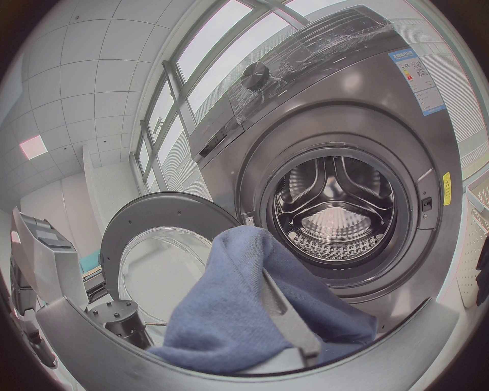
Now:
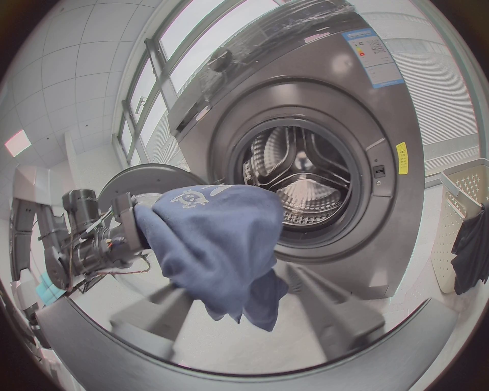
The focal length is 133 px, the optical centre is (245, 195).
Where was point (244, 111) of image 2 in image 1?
[283, 137]
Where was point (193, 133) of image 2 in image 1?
[220, 159]
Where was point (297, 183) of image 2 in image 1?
[326, 211]
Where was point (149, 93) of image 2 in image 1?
[167, 115]
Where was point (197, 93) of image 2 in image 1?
[227, 114]
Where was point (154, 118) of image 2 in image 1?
[172, 140]
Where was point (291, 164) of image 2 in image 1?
[321, 192]
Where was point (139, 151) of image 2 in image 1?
[155, 171]
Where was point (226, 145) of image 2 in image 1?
[259, 175]
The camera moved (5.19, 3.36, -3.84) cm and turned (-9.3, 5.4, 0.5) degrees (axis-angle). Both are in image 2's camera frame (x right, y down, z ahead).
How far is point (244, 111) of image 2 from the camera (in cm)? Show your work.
In image 1: (283, 137)
Lens distortion: too large to triangulate
Depth by eye ≈ 25.4 cm
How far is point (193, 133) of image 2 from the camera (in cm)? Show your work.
In image 1: (220, 159)
Lens distortion: too large to triangulate
Depth by eye ≈ 34.5 cm
